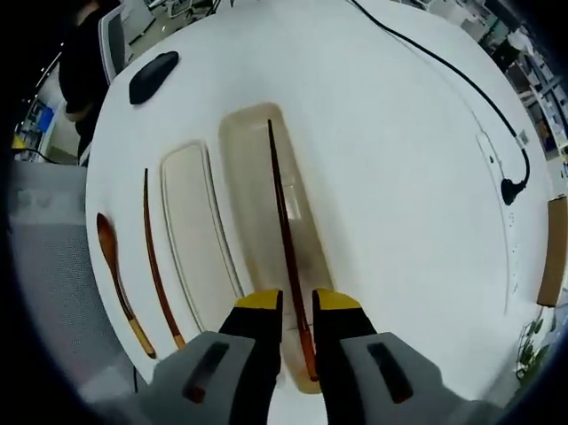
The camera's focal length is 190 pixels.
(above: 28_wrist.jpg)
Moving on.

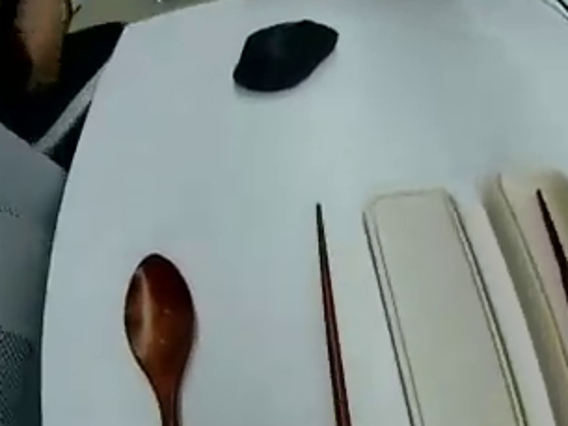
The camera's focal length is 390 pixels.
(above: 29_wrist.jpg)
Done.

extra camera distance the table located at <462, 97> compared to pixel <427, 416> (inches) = 5.1
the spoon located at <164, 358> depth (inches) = 6.9
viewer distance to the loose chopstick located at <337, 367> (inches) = 6.7
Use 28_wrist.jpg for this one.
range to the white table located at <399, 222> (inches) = 5.3
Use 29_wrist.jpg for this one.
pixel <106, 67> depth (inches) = 15.1
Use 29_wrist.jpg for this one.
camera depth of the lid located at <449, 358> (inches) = 6.5
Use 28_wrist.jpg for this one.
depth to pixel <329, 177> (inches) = 5.6
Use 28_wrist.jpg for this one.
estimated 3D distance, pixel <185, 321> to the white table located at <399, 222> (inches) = 8.3
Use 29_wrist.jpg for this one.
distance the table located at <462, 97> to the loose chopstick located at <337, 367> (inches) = 9.1
